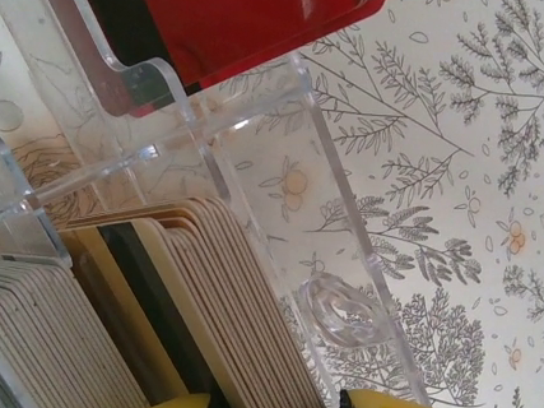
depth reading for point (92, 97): 0.162 metres.
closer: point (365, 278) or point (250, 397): Point (250, 397).
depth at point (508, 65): 0.264 metres.
